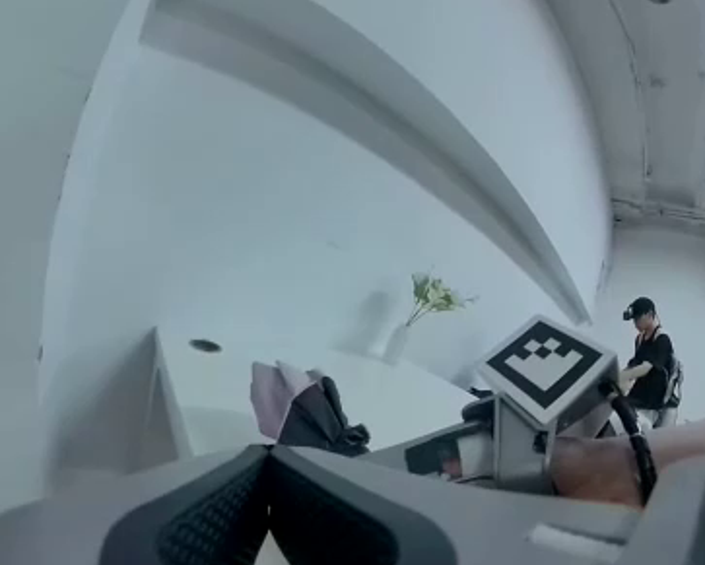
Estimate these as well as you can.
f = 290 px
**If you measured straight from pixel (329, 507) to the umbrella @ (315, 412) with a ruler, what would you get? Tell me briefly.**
My estimate is 17.4 centimetres.

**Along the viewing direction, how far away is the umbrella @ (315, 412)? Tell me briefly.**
23.5 centimetres.

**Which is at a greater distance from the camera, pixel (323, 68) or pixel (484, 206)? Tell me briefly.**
Looks like pixel (484, 206).

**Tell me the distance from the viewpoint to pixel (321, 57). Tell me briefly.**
That's 63.9 centimetres.

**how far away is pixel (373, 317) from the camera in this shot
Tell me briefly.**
Approximately 94.2 centimetres.

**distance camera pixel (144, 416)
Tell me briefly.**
52.4 centimetres or so.

